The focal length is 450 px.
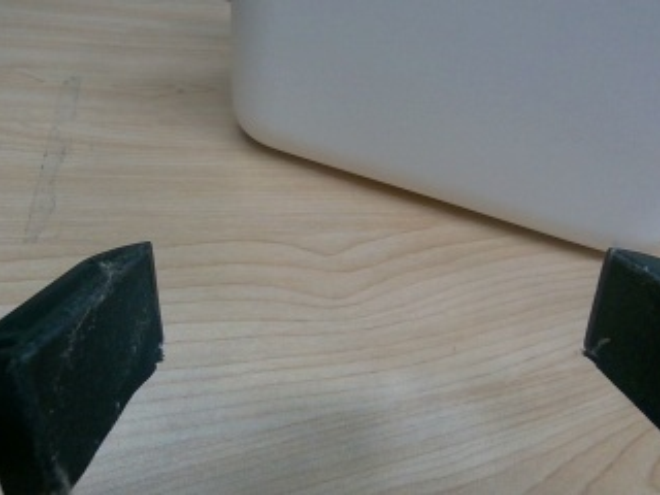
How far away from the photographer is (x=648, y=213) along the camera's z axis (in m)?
0.20

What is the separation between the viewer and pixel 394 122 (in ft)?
0.68

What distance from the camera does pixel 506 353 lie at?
17.8cm

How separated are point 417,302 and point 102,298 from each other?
0.14m

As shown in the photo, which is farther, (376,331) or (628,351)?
(376,331)

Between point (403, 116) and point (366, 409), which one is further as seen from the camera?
point (403, 116)

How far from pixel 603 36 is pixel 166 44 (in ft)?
0.98

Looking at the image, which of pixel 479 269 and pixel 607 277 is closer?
pixel 607 277

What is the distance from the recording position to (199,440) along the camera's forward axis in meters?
0.13

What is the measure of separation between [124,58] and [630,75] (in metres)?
0.30

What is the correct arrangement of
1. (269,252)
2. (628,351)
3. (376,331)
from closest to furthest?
(628,351) → (376,331) → (269,252)

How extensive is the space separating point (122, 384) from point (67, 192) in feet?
0.52

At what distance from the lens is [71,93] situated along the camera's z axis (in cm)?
26.7

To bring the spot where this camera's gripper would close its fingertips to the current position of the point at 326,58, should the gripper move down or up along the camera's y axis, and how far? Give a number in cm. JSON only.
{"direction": "up", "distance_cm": 9.1}

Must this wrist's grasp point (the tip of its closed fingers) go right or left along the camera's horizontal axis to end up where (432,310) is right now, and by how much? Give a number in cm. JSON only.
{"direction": "right", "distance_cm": 3.3}

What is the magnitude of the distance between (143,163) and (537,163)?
0.19 metres

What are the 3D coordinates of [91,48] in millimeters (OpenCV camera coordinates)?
(-168, -141, 316)

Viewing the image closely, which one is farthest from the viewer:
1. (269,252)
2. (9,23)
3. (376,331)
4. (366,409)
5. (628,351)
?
(9,23)

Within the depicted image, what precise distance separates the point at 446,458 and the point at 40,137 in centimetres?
24.1

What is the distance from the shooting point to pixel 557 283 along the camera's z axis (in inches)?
8.43

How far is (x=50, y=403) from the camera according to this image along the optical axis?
0.06 metres

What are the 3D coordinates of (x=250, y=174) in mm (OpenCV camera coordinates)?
(-42, -39, 236)

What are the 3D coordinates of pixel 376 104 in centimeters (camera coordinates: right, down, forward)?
(2.1, -6.5, 20.4)

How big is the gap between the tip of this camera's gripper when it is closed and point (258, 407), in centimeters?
6.4

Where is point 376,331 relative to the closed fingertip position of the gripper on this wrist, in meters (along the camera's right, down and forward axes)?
(0.008, 0.025, 0.062)

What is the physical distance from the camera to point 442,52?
0.592 feet

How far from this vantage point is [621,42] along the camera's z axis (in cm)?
16.0
